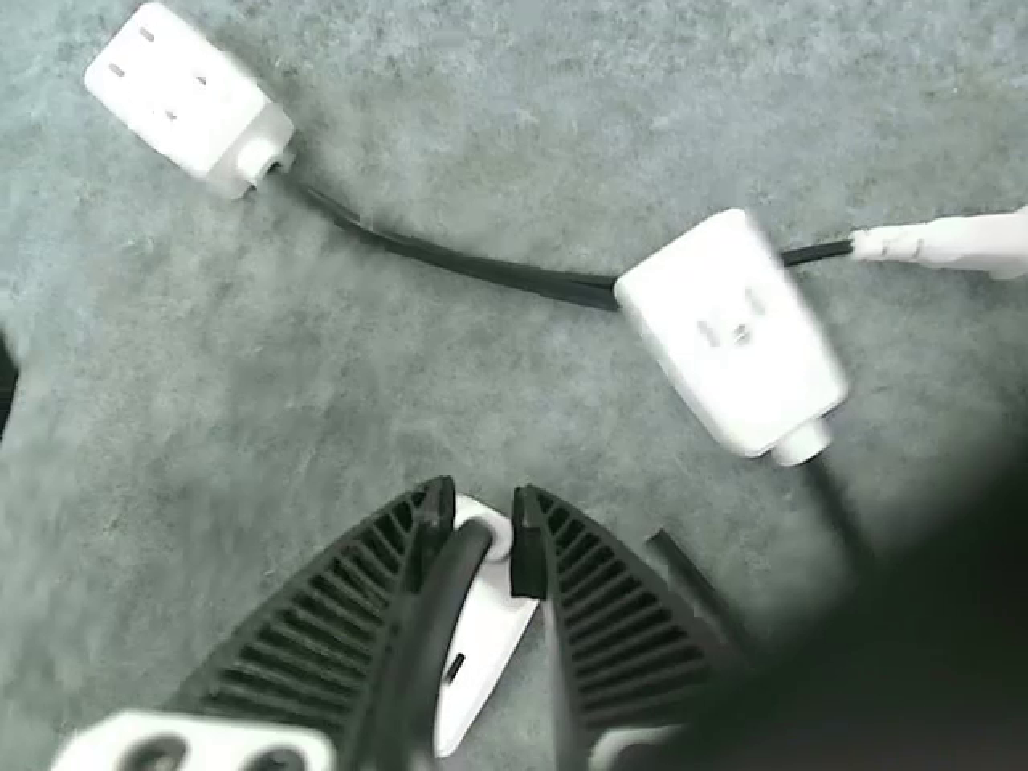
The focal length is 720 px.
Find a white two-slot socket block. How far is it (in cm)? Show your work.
Location: (183, 87)
Edges: (159, 152), (236, 59)
Apparent span = √((236 − 159)² + (152 − 59)²) = 121 px
Real span ≈ 3.1 cm
Distance = focal length × real span ÷ apparent span = 720 × 3.1 ÷ 121 = 18.4 cm
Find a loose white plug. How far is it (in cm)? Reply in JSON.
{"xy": [946, 243], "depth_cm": 16.7}
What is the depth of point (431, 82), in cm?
20.3
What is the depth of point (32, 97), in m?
0.212
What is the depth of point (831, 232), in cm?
18.5
